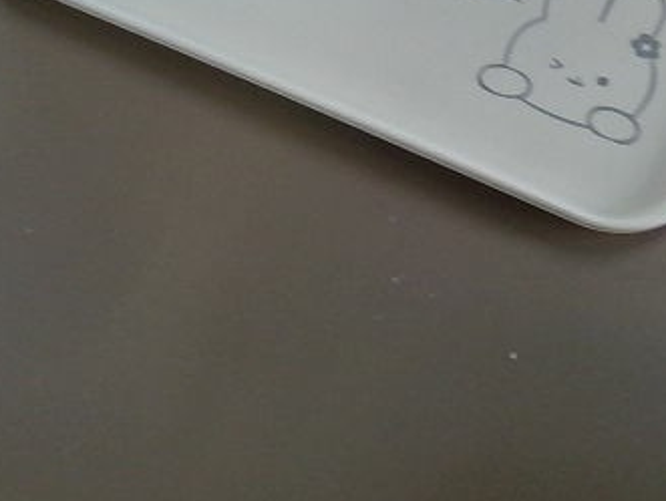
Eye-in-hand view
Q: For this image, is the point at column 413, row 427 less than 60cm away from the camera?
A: yes
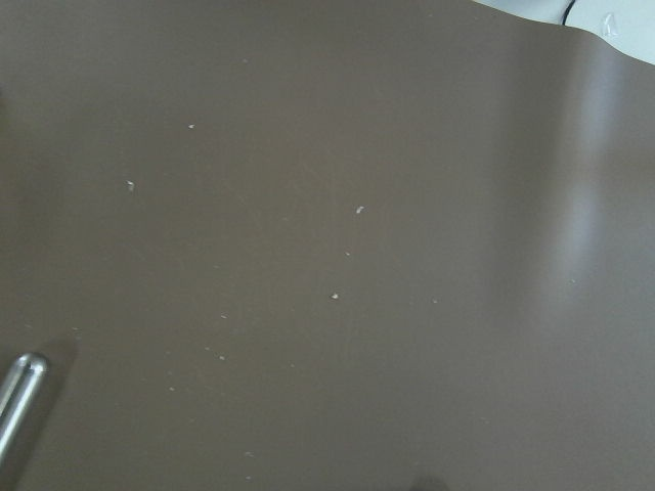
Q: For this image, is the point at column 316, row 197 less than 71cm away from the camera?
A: yes
